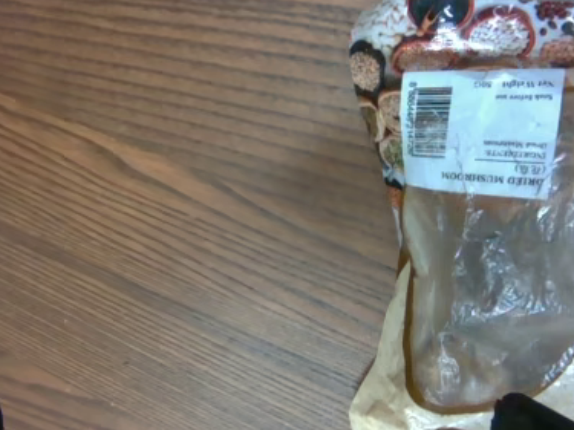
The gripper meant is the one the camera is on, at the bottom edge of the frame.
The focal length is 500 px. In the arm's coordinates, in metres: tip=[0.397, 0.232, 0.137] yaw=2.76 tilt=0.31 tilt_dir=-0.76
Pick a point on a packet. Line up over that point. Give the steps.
Packet: pixel (554, 107)
Where the gripper would land: (349, 220)
Error right in the image ≈ 0.064 m
Error up in the image ≈ 0.054 m
Image right, in the arm's axes = (cos(yaw), sin(yaw)) = (cos(2.76), sin(2.76)) = (-0.928, 0.372)
Image up, in the arm's axes = (-sin(yaw), cos(yaw)) = (-0.372, -0.928)
Move = error right · image right + error up · image up = 0.064 · (-0.928, 0.372) + 0.054 · (-0.372, -0.928) = (-0.079, -0.026) m
Target = tip + move = (0.397, 0.232) + (-0.079, -0.026) = (0.318, 0.206) m
Distance to move = √((-0.079)² + (-0.026)²) = 0.083 m
Lined up already (within 0.02 m)? 0.083 ≥ 0.02, so no
